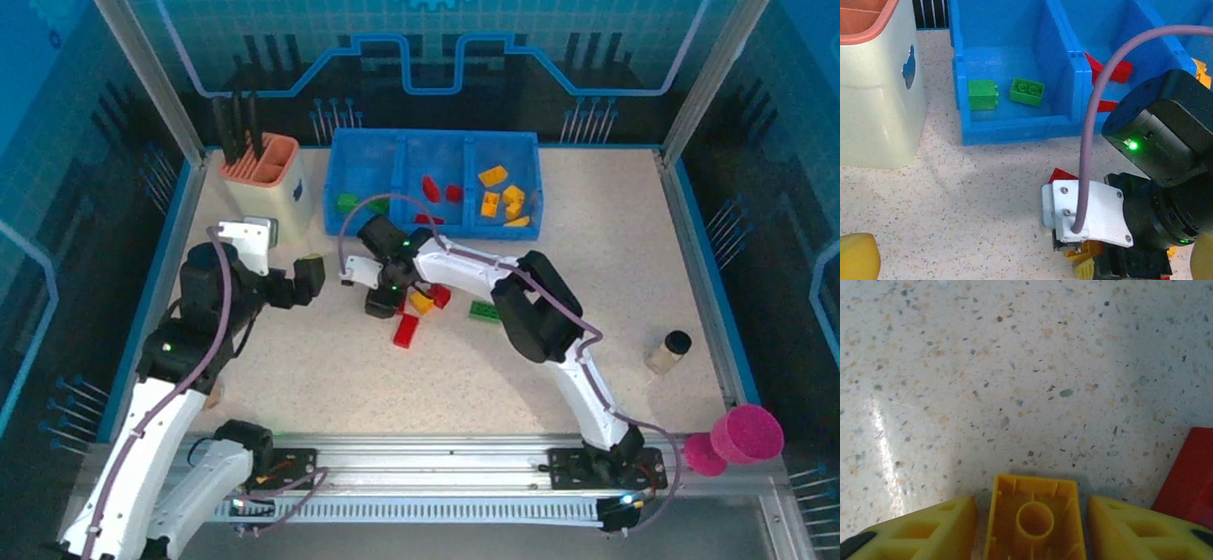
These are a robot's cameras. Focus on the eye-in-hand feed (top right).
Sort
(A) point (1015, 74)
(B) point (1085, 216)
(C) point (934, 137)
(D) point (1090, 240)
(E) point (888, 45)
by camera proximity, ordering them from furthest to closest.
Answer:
1. (A) point (1015, 74)
2. (C) point (934, 137)
3. (D) point (1090, 240)
4. (E) point (888, 45)
5. (B) point (1085, 216)

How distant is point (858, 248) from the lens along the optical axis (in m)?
0.085

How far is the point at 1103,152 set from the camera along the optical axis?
1.499 ft

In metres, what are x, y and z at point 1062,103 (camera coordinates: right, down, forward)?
(0.050, -0.050, 0.435)

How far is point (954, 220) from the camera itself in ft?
1.223

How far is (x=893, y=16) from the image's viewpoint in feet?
0.892

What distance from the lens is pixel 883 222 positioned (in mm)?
361

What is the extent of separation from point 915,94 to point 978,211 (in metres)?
0.159

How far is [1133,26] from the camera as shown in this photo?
52.0 centimetres

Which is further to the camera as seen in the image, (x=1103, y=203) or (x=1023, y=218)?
(x=1023, y=218)

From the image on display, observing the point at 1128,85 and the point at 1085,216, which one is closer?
the point at 1085,216

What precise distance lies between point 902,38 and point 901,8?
0.028m

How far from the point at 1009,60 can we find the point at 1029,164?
0.206 meters

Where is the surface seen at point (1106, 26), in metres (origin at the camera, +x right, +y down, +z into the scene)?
(0.146, -0.204, 0.565)

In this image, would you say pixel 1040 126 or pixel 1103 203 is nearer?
pixel 1103 203

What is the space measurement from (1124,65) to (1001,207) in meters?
0.315

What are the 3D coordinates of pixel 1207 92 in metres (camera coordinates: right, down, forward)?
(0.121, -0.031, 0.208)

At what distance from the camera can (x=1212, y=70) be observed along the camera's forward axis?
55.2 cm

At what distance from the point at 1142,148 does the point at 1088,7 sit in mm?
392

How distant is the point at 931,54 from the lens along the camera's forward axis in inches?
21.11

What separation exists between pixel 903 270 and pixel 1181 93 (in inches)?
12.39

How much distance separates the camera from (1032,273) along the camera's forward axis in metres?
0.348

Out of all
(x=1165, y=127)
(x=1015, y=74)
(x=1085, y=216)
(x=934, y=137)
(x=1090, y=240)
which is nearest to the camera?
(x=1165, y=127)
